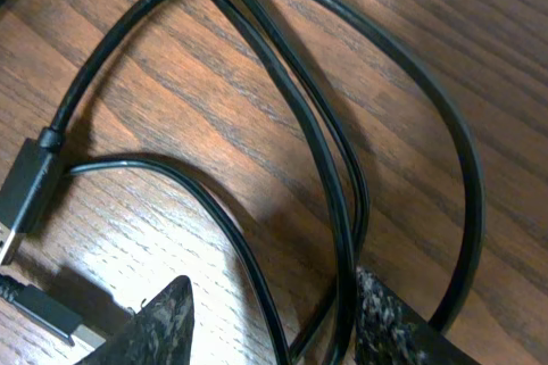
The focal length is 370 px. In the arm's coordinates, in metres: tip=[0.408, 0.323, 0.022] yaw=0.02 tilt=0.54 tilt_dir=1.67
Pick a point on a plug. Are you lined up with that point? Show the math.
Plug: at (23, 199)
Where the gripper would land: (269, 299)
Error right in the image ~ -0.078 m
Error up in the image ~ 0.031 m
Image right, in the arm's axes = (cos(yaw), sin(yaw)) = (cos(0.02), sin(0.02)) = (1.000, 0.020)
Image up, in the arm's axes = (-sin(yaw), cos(yaw)) = (-0.020, 1.000)
Move = error right * image right + error up * image up = -0.078 * (1.000, 0.020) + 0.031 * (-0.020, 1.000) = (-0.079, 0.029) m
Goal = tip + move = (0.408, 0.323) + (-0.079, 0.029) = (0.329, 0.352) m
Length of the move = sqrt((-0.079)**2 + 0.029**2) = 0.084 m
Lined up (within 0.02 m)? 0.084 >= 0.02, so no
